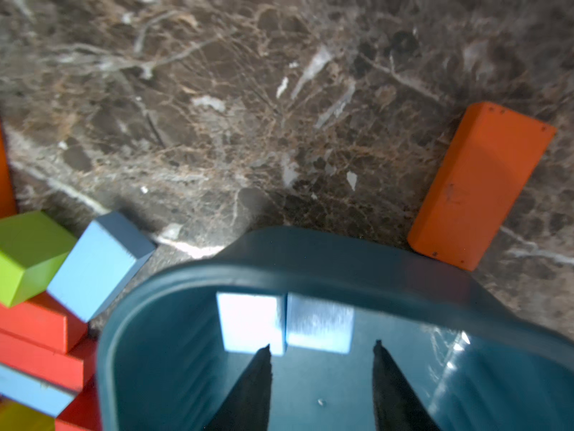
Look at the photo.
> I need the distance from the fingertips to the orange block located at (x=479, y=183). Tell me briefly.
Something like 9.2 cm.
